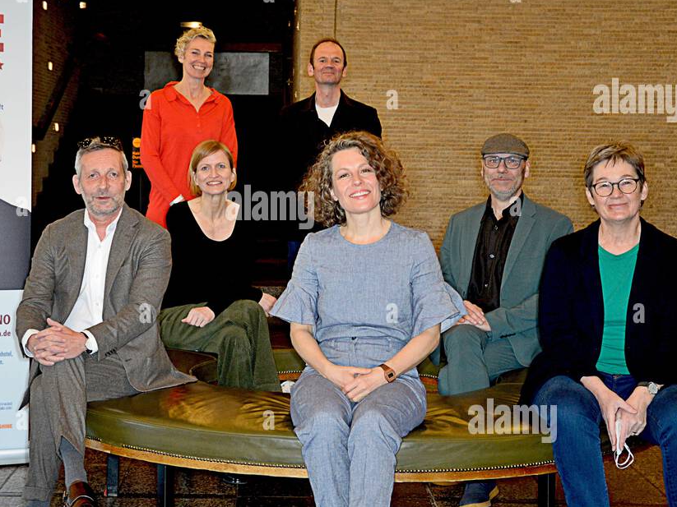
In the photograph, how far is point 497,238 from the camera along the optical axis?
3974 millimetres

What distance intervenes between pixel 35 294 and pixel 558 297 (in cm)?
197

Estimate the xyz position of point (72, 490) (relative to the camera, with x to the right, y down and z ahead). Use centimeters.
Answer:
(-98, 87, 319)

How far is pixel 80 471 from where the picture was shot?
10.6ft

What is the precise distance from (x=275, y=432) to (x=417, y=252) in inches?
31.4

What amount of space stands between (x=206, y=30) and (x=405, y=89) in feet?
20.1

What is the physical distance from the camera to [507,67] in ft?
35.6

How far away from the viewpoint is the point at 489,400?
133 inches

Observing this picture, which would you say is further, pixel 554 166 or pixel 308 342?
pixel 554 166

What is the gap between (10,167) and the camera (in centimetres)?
391

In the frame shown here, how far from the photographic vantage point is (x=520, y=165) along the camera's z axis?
3960 mm

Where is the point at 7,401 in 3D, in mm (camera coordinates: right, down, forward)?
(-1531, 687, 3993)

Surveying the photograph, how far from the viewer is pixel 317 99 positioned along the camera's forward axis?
197 inches

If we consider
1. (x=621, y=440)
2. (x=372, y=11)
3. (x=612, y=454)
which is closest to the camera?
(x=621, y=440)

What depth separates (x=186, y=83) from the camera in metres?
4.90

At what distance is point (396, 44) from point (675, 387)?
8.30 meters

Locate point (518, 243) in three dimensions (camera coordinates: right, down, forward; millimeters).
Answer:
(766, -43, 3845)

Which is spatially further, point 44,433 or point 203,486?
point 203,486

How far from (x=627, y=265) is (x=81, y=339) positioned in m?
1.98

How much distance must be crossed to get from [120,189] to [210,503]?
54.4 inches

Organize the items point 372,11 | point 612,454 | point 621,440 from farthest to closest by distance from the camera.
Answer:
point 372,11 → point 612,454 → point 621,440

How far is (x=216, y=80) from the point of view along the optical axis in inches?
629
